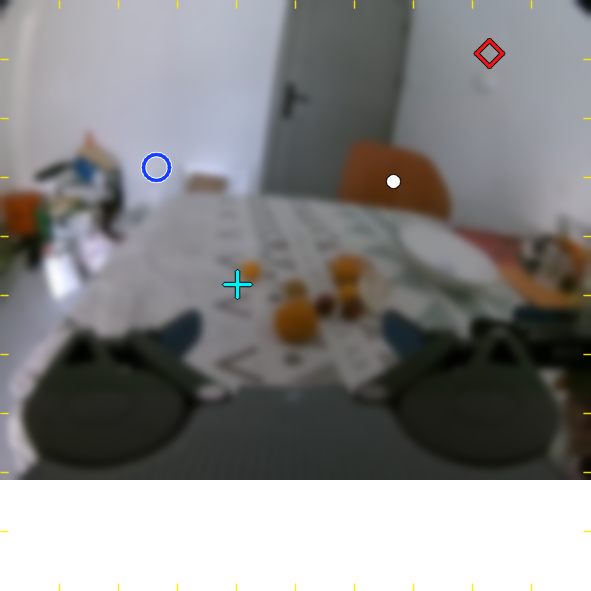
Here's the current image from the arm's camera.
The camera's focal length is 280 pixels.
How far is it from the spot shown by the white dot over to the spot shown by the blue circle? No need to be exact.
roughly 152 cm
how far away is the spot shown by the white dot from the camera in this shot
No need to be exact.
Somewhere near 97 cm.
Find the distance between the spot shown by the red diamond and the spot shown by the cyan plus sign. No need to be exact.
Roughly 149 cm.
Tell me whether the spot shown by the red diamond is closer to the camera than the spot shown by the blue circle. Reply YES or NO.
YES
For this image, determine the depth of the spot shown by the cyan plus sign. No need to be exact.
Approximately 34 cm.
